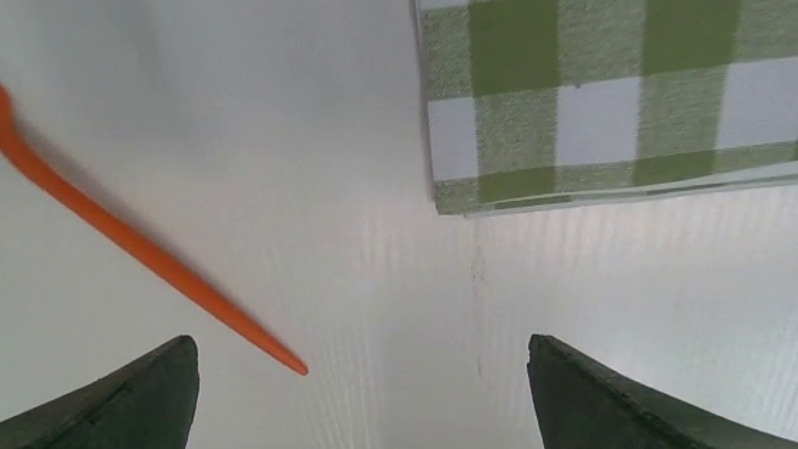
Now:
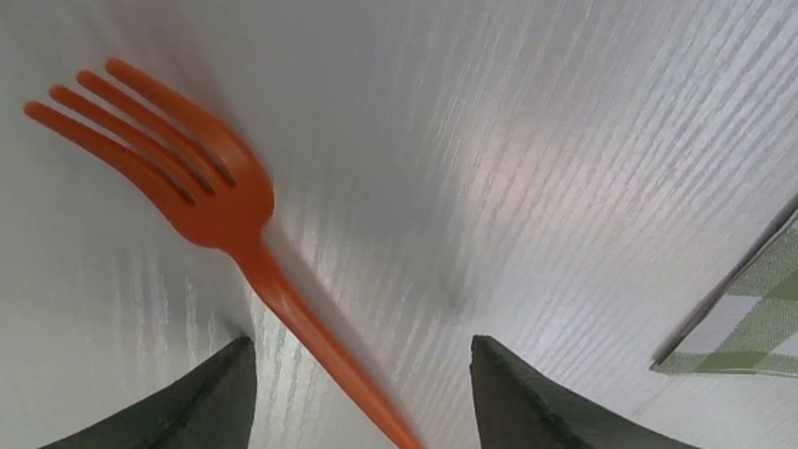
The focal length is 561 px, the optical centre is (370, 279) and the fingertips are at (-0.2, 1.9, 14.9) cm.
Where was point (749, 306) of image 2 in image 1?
[470, 110]
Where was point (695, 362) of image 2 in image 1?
[469, 190]
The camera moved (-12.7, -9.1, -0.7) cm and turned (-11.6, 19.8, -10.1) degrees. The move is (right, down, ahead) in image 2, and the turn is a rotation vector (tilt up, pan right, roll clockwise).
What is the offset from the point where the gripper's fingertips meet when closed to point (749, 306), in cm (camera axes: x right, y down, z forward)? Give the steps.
In image 1: (470, 110)
Lens distortion: small
Corrected for the turn = (470, 110) rotated by (11.6, -19.8, 10.1) degrees = (316, -17)
Parallax in x = 316 - 749 = -433 px
Pixels from centre = 316 - 370 = -54 px
Depth = (focal length × move right - pixels from centre × move ahead) / parallax = (561 × (-12.7) - (-54) × (-0.7)) / (-433) = (-7124.7 - 37.8) / (-433) = -7162.5 / (-433) = 16.5 cm
Right of the camera ≈ 11.3 cm
Down from the camera ≈ 0.8 cm
Offset = (right, down, depth) - fingertips = (11.3, 0.8, 16.5) - (-0.2, 1.9, 14.9) = (11.5, -1.1, 1.6) cm
Between the fingers? no
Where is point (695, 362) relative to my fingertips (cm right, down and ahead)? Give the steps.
In image 1: (469, 190)
Lens distortion: small
Corrected for the turn = (469, 190) rotated by (11.6, -19.8, 10.1) degrees = (299, 71)
Parallax in x = 299 - 695 = -396 px
Pixels from centre = 299 - 370 = -71 px
Depth = (focal length × move right - pixels from centre × move ahead) / parallax = (561 × (-12.7) - (-71) × (-0.7)) / (-396) = (-7124.7 - 49.7) / (-396) = -7174.4 / (-396) = 18.1 cm
Right of the camera = (x - centre x) × depth / focal length = (695 - 370) × 18.1 / 561 = 10.5 cm
Down from the camera = (y - centre y) × depth / focal length = (362 - 279) × 18.1 / 561 = 2.7 cm
Offset = (right, down, depth) - fingertips = (10.5, 2.7, 18.1) - (-0.2, 1.9, 14.9) = (10.7, 0.8, 3.2) cm
Between the fingers? no
